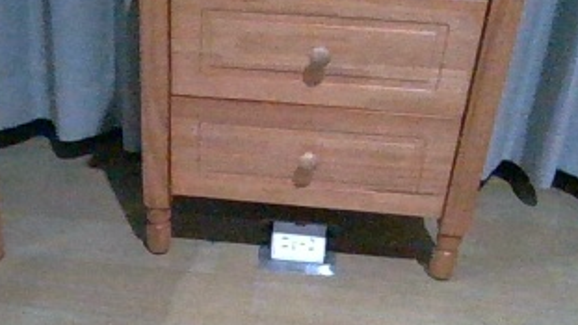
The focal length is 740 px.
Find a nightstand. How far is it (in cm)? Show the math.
Location: (329, 26)
Opposite edges: (141, 50), (502, 83)
Size in pixels = √((502 - 141)² + (83 - 50)²) = 363 px
Real size ≈ 43.7 cm
Distance = focal length · real size / size in pixels = 740 · 43.7 / 363 = 89.1 cm
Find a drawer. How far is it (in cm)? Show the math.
Location: (383, 51)
Opposite edges: (171, 37), (474, 57)
Size in pixels = √((474 - 171)² + (57 - 37)²) = 304 px
Real size ≈ 36.1 cm
Distance = focal length · real size / size in pixels = 740 · 36.1 / 304 = 87.9 cm
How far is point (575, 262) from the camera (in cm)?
113.7
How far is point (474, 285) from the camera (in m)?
1.073
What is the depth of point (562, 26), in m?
1.123
